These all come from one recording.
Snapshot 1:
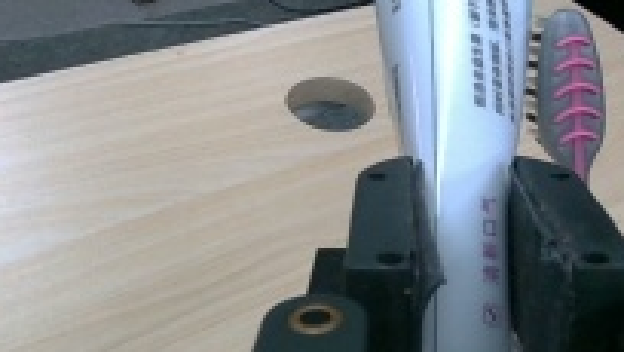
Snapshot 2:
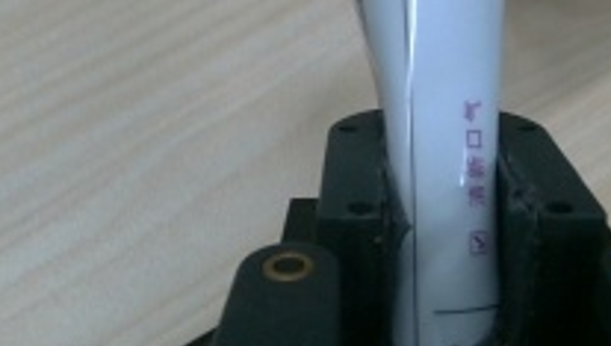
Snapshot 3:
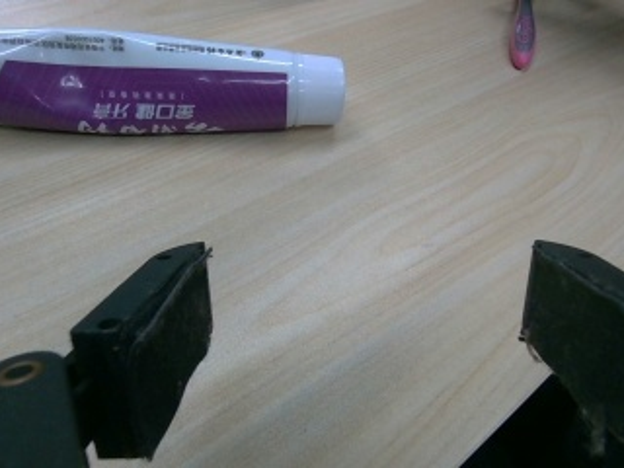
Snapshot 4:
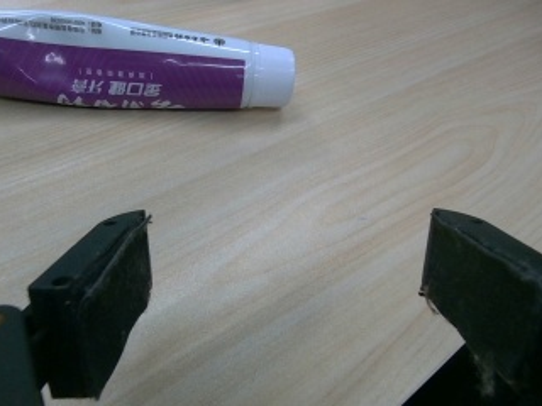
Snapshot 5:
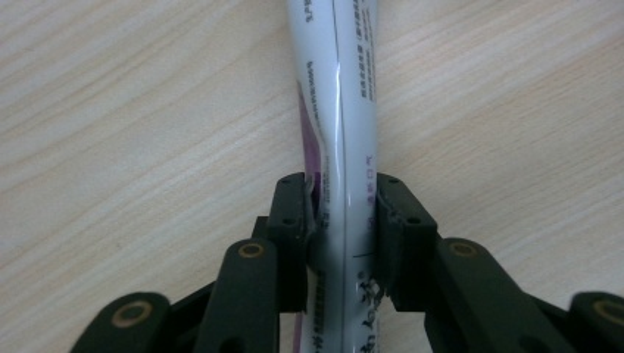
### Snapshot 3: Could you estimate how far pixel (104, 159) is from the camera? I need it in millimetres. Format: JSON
{"answer_mm": 166}

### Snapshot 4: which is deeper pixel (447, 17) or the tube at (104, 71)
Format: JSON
{"answer": "pixel (447, 17)"}

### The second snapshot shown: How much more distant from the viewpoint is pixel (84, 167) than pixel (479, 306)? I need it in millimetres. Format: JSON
{"answer_mm": 115}

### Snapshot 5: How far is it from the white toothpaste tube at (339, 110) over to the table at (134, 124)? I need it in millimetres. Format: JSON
{"answer_mm": 89}

